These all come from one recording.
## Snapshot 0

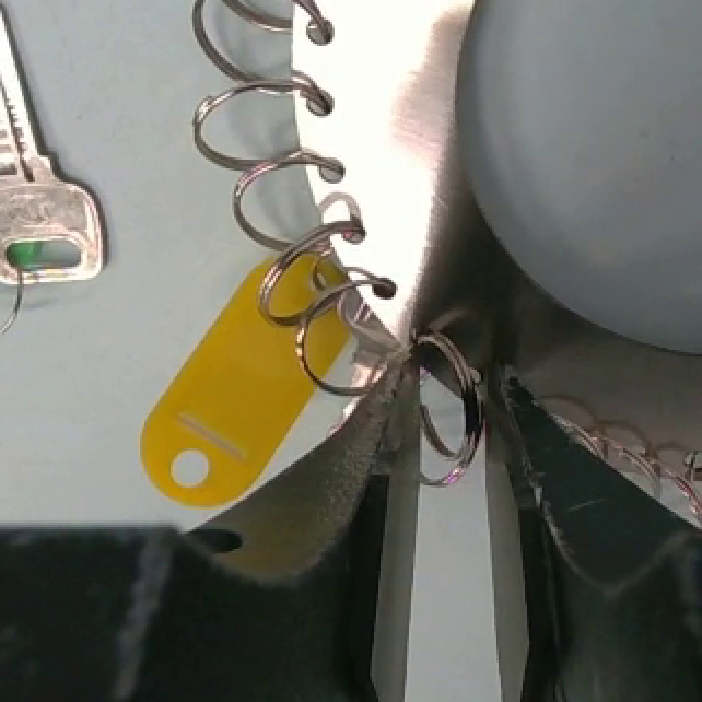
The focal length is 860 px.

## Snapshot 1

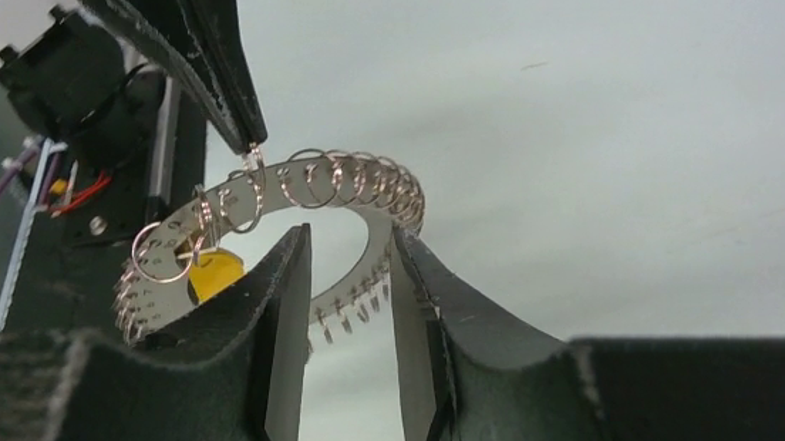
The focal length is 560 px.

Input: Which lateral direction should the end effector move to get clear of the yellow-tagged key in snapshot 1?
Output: right
